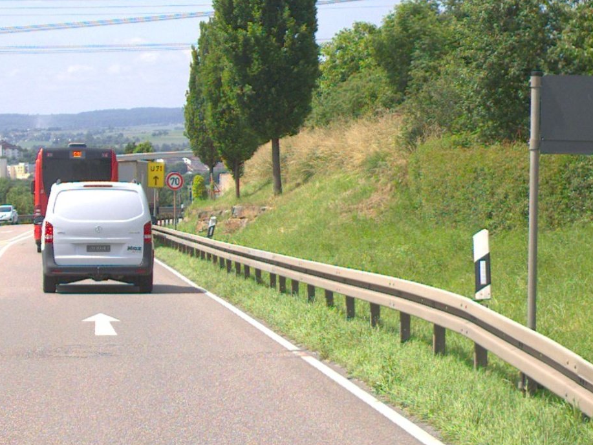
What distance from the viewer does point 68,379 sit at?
1900 centimetres

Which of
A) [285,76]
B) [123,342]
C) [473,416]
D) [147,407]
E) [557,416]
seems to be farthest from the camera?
[285,76]

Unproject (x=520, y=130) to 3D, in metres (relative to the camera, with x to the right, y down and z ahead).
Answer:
(4.86, -1.96, 48.26)

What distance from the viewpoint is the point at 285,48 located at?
224ft

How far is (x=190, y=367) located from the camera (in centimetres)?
2041

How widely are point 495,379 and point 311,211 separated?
43585 mm

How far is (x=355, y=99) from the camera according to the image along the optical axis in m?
78.6

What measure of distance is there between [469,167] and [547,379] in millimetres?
30814

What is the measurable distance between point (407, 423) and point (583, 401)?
5.83 feet

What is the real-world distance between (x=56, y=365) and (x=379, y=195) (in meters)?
33.9

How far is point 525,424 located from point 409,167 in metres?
41.5

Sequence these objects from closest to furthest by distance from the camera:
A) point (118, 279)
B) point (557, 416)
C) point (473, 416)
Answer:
point (557, 416) < point (473, 416) < point (118, 279)

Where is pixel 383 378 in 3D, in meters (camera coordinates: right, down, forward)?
(0.73, 1.29, 18.53)

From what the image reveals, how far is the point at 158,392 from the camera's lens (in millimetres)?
17616

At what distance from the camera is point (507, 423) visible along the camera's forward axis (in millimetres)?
13294

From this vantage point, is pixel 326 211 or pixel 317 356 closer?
pixel 317 356

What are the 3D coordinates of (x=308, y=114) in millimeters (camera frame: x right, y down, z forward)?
(369, -3367, 69336)

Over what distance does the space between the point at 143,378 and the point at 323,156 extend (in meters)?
53.3

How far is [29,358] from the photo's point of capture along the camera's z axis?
21.6m

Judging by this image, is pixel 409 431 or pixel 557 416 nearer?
pixel 557 416

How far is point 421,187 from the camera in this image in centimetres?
5333

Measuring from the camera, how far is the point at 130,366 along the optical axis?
20377 mm
